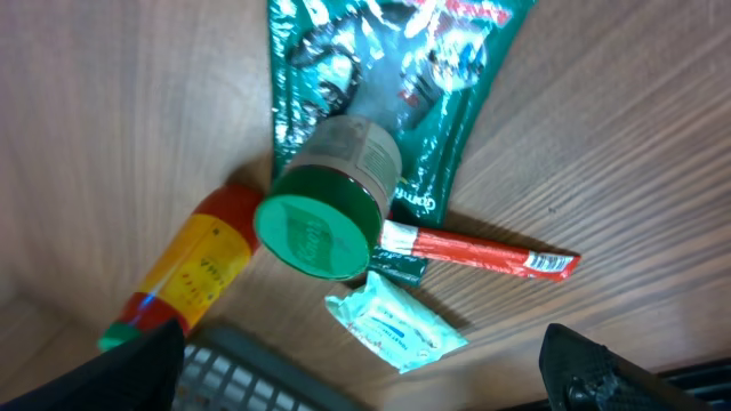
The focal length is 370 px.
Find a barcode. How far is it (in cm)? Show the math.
Location: (549, 263)
Endpoints: (527, 260), (567, 265)
Size in pixels = √((567 − 527)² + (265 − 260)²) = 40 px
True size ≈ 2.9 cm
Distance = focal length × true size ÷ size in pixels = 370 × 2.9 ÷ 40 = 26.8 cm
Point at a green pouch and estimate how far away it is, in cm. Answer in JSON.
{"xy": [390, 62], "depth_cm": 20.1}
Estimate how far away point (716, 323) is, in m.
0.272
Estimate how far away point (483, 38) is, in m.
0.178
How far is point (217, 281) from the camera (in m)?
0.272
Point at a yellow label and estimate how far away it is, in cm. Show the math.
Location: (207, 256)
Endpoints: (170, 305), (228, 226)
Size in pixels = √((228 − 170)² + (305 − 226)²) = 98 px
True size ≈ 6.8 cm
Distance = focal length × true size ÷ size in pixels = 370 × 6.8 ÷ 98 = 25.7 cm
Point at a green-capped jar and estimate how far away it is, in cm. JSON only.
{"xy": [323, 209], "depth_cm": 17.8}
